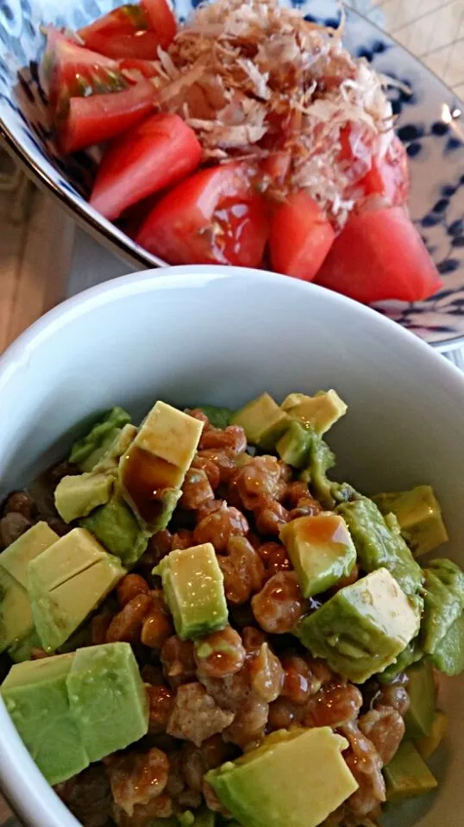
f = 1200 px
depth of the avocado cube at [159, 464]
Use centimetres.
26.4 centimetres
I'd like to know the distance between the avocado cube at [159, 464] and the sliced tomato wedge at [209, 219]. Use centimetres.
12.3 centimetres
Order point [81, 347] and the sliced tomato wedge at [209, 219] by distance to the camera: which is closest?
point [81, 347]
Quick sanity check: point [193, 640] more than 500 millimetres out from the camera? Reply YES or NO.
NO
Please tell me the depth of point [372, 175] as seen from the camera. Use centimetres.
41.6 centimetres
